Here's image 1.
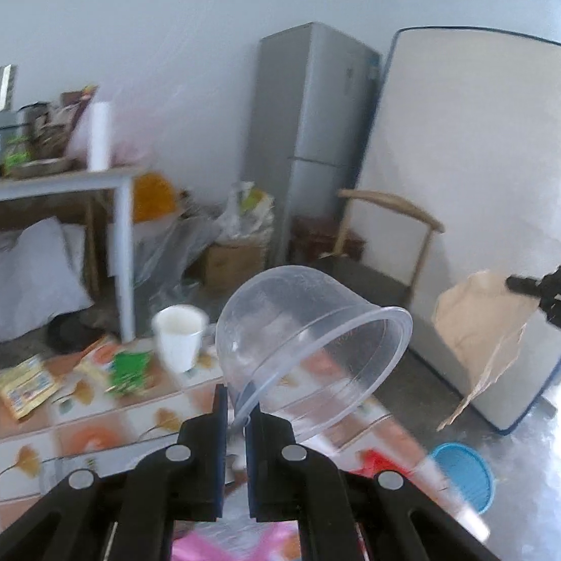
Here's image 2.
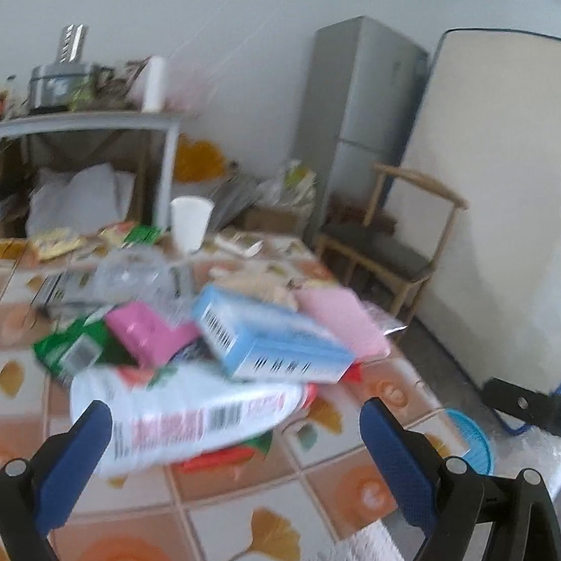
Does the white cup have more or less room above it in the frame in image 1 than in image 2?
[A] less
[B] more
B
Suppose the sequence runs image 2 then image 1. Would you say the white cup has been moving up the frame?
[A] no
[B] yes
A
